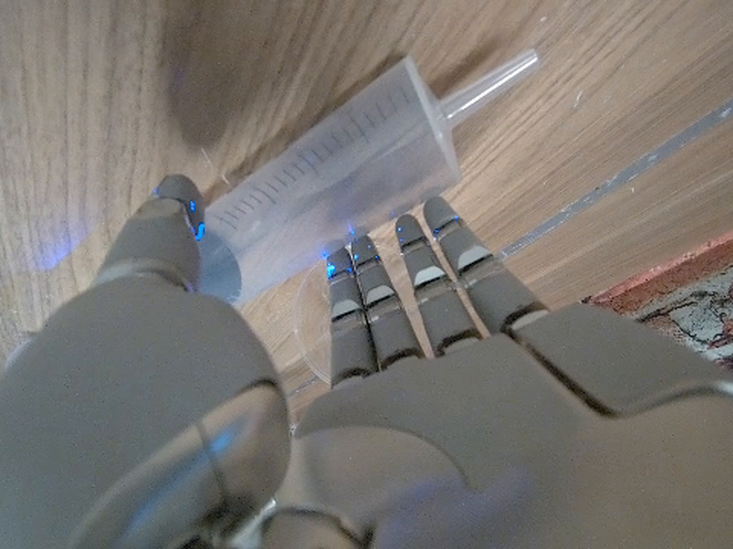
From the camera, how far is the spot at (26, 261)? I need it in cm. Answer in JSON.
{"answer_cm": 18.5}
How far away from the viewer does the spot at (271, 104) sit? I need it in cm. Answer in JSON.
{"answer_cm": 14.2}
Camera distance of the spot at (19, 63)? I need it in cm. Answer in JSON.
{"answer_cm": 11.0}
Guess how far the spot at (304, 298) is from the lens. I need it in cm. Answer in JSON.
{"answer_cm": 29.7}
